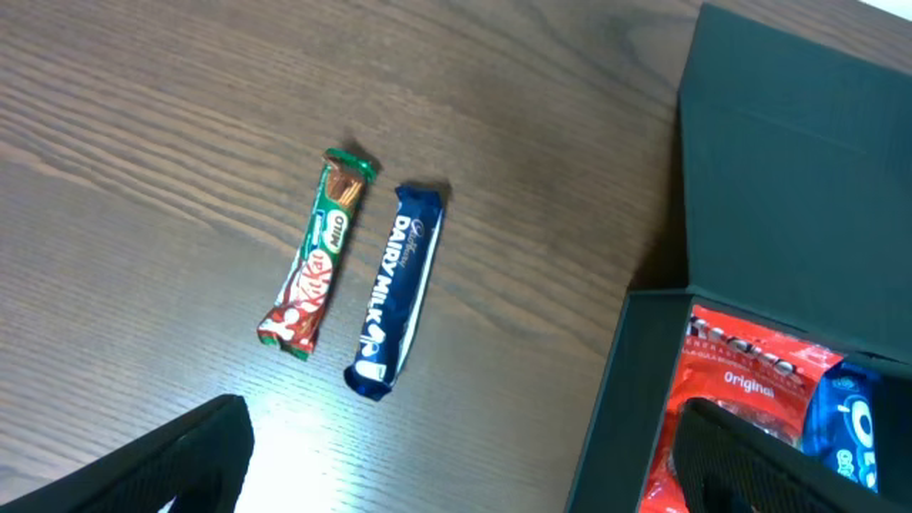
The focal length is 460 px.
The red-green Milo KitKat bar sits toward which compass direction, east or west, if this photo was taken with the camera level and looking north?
west

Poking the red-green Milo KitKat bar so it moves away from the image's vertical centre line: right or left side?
right

